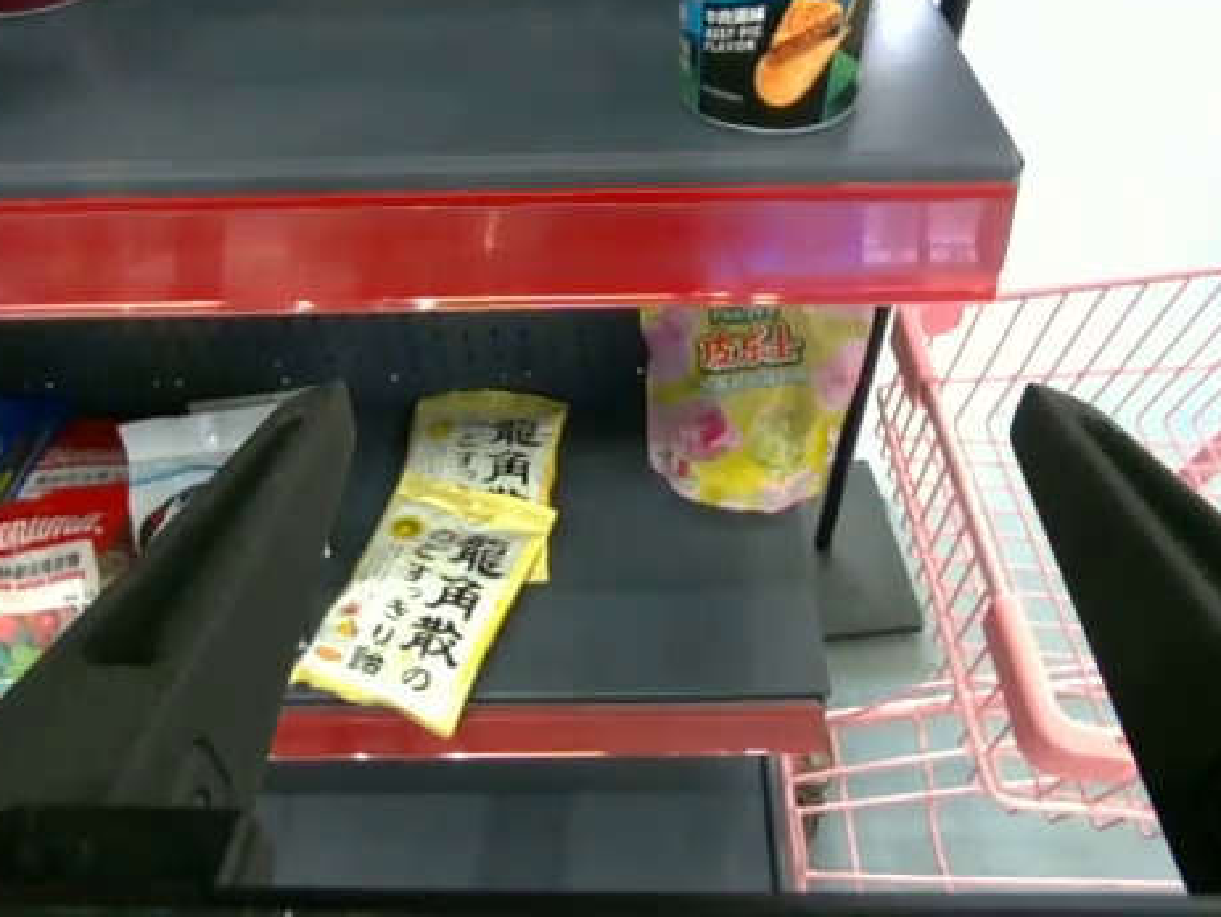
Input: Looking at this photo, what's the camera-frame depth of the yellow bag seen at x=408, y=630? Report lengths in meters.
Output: ~0.62 m.
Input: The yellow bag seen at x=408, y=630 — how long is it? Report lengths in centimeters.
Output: ~18 cm.
